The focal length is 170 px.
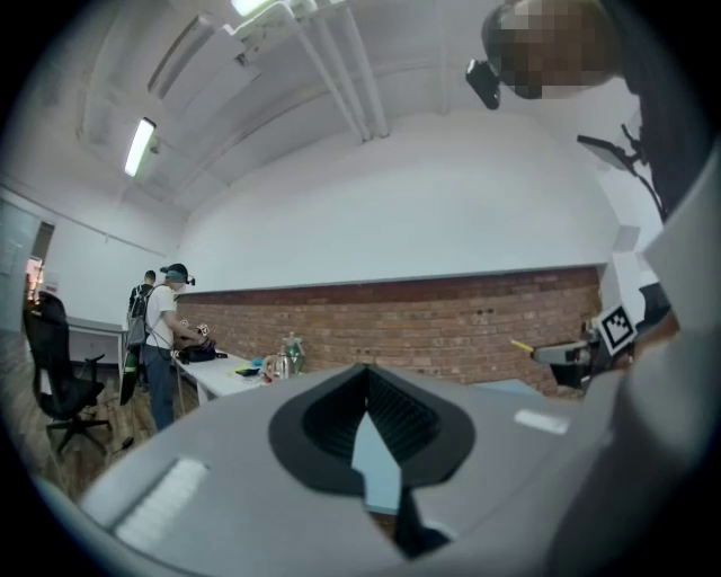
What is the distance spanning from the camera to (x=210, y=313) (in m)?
1.699

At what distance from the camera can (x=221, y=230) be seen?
5.673 ft

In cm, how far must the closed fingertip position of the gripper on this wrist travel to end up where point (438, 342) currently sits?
99.4

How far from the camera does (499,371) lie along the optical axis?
0.788 m

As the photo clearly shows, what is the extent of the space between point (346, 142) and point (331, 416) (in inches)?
75.26

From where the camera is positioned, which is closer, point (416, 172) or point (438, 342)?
point (438, 342)

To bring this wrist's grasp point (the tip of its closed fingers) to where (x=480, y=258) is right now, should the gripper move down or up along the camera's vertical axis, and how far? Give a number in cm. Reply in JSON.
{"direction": "up", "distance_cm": 19.7}

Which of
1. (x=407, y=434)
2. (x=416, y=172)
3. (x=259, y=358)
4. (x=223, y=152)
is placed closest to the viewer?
(x=407, y=434)

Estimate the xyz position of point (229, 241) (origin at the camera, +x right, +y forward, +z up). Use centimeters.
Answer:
(-147.3, 160.1, 47.8)

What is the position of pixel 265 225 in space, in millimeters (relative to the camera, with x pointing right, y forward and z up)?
(-894, 1426, 546)

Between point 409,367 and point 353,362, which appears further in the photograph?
point 353,362

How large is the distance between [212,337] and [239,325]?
2.024 ft

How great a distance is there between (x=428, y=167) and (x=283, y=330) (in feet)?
5.484

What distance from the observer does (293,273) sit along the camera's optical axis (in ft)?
3.945

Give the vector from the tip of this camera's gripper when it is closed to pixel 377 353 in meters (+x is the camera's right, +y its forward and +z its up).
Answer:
(0.098, 0.929, -0.385)

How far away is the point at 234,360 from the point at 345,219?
62.19 inches

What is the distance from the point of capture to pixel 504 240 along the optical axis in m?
0.801

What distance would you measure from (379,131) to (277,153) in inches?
48.83

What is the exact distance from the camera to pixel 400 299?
106.7 cm

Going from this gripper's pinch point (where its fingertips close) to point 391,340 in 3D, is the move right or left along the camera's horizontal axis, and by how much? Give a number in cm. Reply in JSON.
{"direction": "right", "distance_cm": 18.1}

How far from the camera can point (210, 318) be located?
1.686 meters

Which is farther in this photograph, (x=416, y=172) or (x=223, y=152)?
(x=223, y=152)

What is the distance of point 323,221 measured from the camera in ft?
3.958

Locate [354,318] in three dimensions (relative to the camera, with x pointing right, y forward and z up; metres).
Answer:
(-0.047, 1.134, -0.229)

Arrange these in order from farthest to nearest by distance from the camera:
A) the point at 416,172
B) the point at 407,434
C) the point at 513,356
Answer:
the point at 416,172
the point at 513,356
the point at 407,434

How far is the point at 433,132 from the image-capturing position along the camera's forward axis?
1.090 metres

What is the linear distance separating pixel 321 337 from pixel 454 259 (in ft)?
3.289
